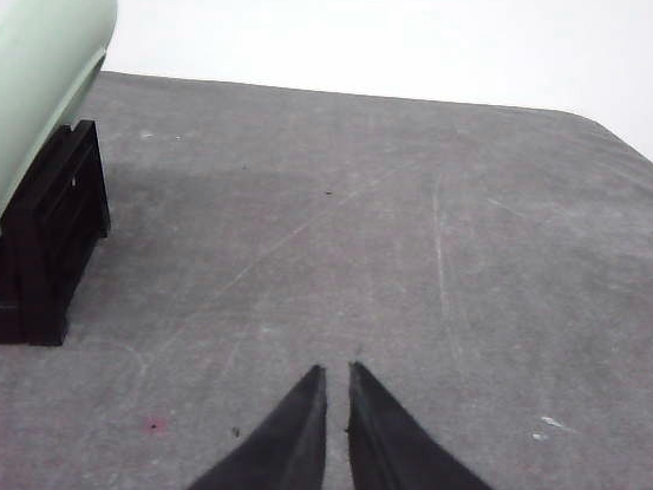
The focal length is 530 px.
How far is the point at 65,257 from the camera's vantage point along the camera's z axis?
29.2 centimetres

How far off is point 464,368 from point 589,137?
18.82 inches

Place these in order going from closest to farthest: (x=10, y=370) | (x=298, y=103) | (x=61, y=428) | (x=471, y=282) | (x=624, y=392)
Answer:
1. (x=61, y=428)
2. (x=10, y=370)
3. (x=624, y=392)
4. (x=471, y=282)
5. (x=298, y=103)

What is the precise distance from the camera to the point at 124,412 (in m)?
0.25

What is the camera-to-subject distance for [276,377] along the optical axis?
10.86 inches

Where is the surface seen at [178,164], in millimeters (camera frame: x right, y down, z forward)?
(-129, -70, 474)

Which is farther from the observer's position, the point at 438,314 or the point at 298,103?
the point at 298,103

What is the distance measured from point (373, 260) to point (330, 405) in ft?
0.45

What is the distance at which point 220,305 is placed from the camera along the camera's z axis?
319 millimetres

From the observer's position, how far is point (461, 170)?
1.720 feet

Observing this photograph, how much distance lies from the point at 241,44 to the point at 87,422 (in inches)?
21.08

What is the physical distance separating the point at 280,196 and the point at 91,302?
18.0cm

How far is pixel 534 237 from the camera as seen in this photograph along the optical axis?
42.6 centimetres

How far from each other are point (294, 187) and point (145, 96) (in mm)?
259

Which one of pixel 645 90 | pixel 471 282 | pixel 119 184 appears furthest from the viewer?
pixel 645 90

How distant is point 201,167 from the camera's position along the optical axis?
18.65 inches

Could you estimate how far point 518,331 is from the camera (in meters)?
0.33

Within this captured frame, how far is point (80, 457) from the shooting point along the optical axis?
8.94 inches

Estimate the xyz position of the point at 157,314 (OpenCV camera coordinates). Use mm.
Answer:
(-96, 40, 307)

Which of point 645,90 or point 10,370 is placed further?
point 645,90

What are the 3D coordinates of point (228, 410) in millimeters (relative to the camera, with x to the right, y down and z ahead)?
(-47, 79, 255)

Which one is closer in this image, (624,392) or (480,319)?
(624,392)

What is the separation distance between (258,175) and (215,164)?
0.136 feet
